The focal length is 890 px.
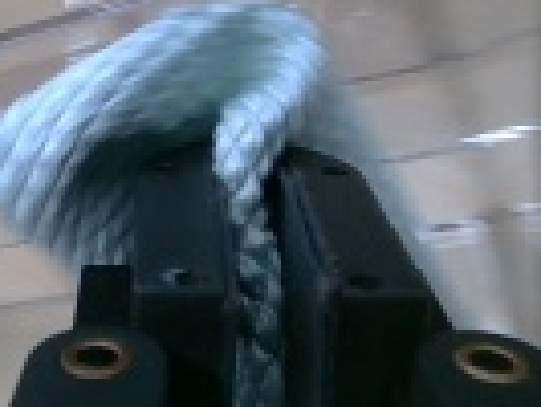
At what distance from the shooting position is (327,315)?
7.6 cm

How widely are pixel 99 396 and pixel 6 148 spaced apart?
0.04 meters

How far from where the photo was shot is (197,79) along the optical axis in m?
0.10

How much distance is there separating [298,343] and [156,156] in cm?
2.8

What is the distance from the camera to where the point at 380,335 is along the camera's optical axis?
7.6 centimetres

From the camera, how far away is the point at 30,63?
0.30 m

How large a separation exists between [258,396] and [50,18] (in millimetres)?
246

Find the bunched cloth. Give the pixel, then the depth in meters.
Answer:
(168, 124), 0.102 meters

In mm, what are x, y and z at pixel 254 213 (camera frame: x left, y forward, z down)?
(2, 96, 1)

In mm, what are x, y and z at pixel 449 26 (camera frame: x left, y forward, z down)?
(-52, 267, -53)

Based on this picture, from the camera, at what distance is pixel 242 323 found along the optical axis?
0.09 meters

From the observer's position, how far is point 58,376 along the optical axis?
2.57 inches

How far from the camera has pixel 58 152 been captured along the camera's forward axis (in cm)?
9.5

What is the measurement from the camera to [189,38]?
97 millimetres
